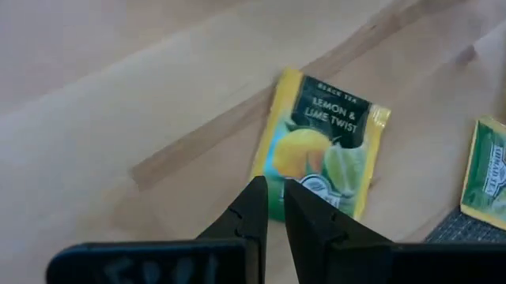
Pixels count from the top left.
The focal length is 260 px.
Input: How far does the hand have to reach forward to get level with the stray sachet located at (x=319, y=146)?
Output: 27 millimetres forward.
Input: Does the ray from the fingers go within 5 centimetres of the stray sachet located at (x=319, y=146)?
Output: Yes
